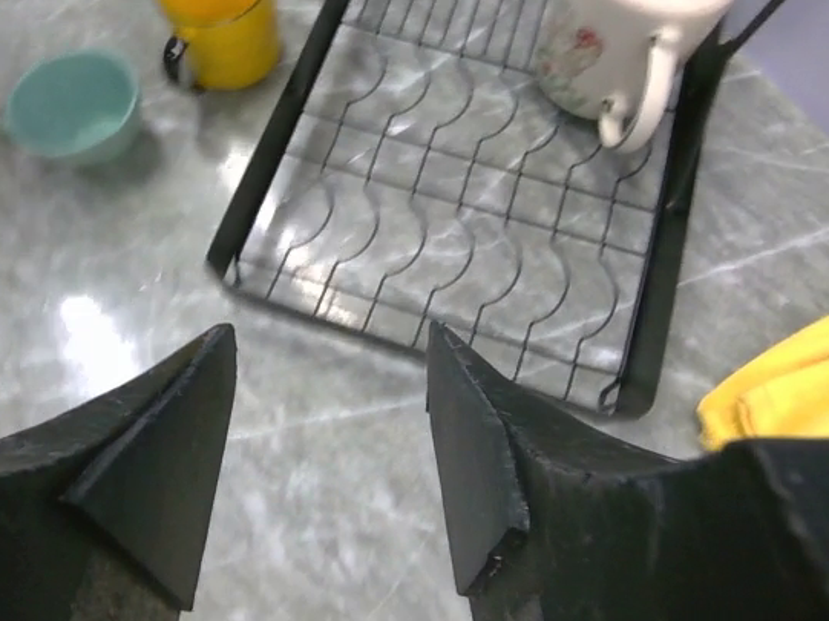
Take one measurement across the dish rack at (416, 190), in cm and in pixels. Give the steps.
Actual span ≈ 28.4 cm
Edges: (312, 32), (693, 182)
Span in the image = √((693 − 312)² + (182 − 32)²) = 409 px
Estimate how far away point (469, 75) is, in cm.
49.9
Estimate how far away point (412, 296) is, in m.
0.441
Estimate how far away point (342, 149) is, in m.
0.481
